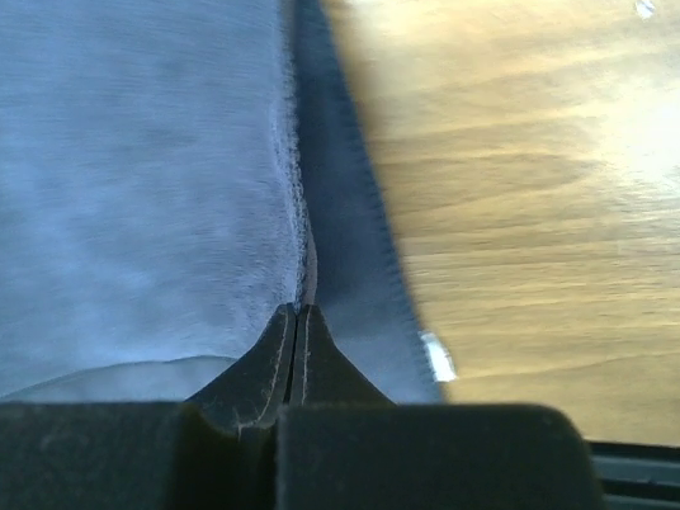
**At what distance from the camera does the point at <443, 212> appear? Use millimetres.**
178 mm.

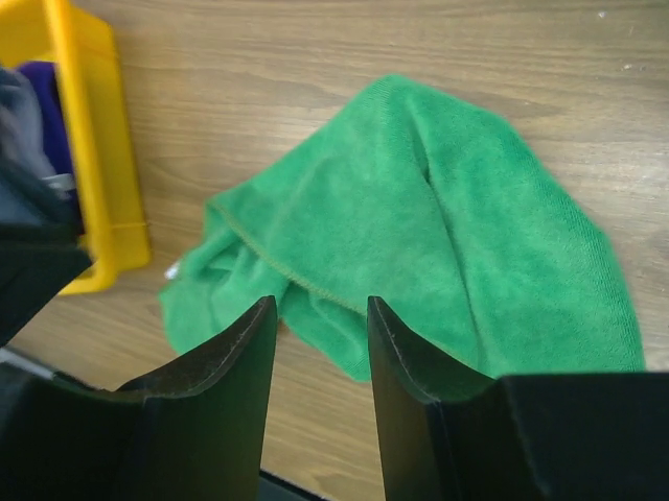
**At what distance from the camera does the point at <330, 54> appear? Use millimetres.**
292 mm.

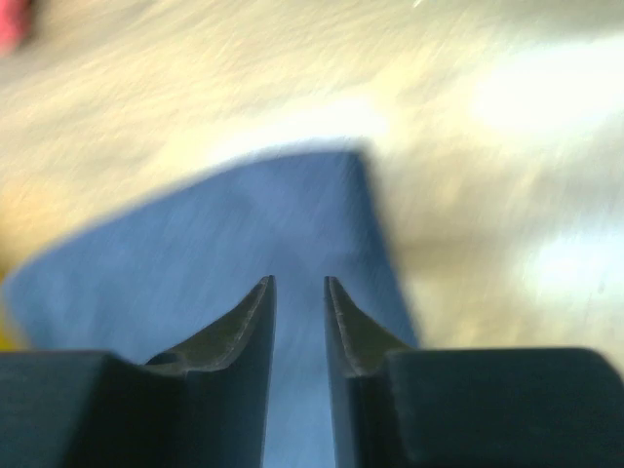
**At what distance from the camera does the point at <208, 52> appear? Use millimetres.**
207 mm.

